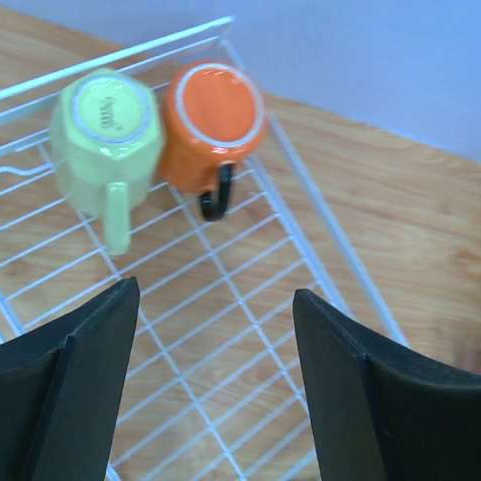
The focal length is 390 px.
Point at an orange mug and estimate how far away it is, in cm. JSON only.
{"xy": [213, 105], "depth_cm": 29.6}
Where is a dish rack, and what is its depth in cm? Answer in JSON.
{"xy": [213, 403], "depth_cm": 39.0}
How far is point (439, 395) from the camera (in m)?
0.052
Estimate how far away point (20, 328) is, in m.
0.342
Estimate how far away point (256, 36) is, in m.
0.391
